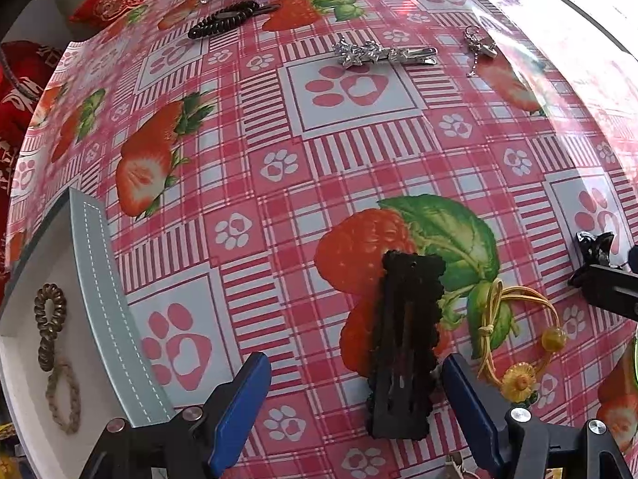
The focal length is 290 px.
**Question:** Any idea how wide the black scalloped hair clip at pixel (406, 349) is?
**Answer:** about 0.026 meters

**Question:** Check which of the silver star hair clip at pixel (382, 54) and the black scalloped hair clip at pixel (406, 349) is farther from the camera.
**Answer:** the silver star hair clip

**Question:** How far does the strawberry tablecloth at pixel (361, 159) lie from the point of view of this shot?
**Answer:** about 0.132 meters

